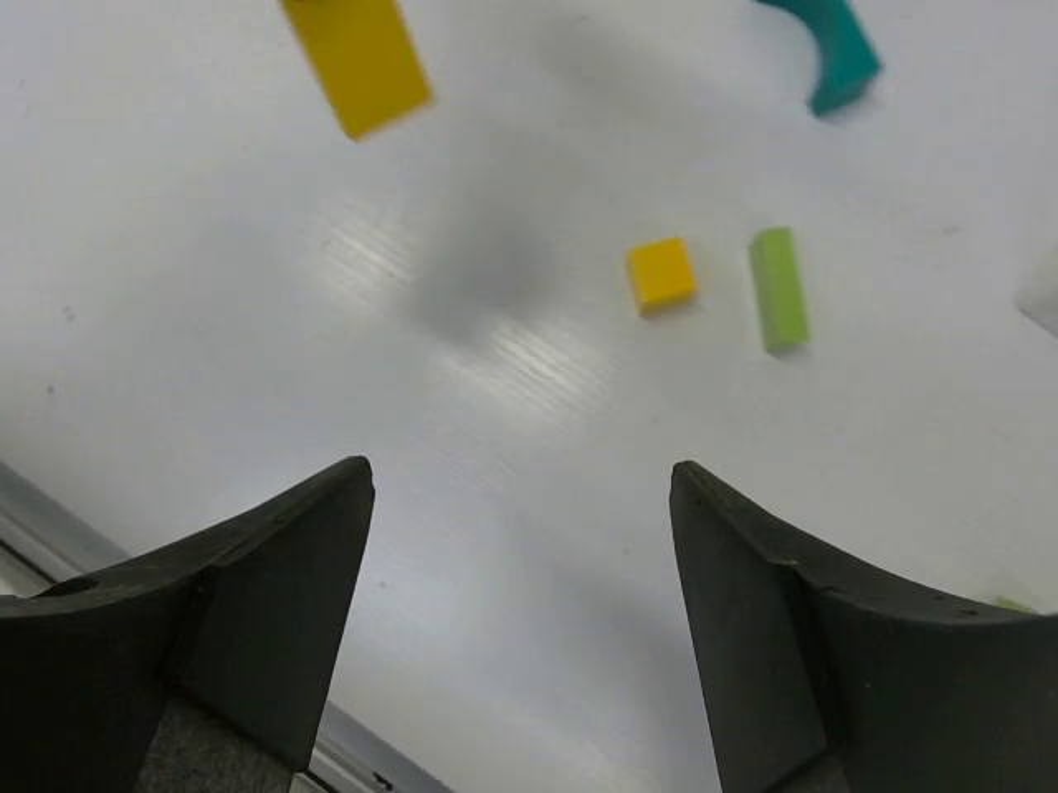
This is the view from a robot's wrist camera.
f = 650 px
If the longer yellow block at pixel (356, 60) is ranked as less distant from the camera than the teal arch, is that ranking wrong or correct? correct
If the longer yellow block at pixel (356, 60) and the teal arch were slid sideways until both sat on one line of sight from the camera, which would be hidden behind the other, the teal arch or the longer yellow block at pixel (356, 60)? the teal arch
Which way should the camera pan to bring the teal arch to the centre of the view, left or right? right
Which side of the image has the teal arch in it, left or right? right
Suppose the wrist-camera picture is spun 180 degrees. Of the small yellow cube at pixel (662, 273) or the teal arch, which ends up closer to the image's top? the small yellow cube
If a waterline drawn on the image rose steadily from its bottom edge, which of the teal arch or the small yellow cube at pixel (662, 273) would it reach first? the small yellow cube
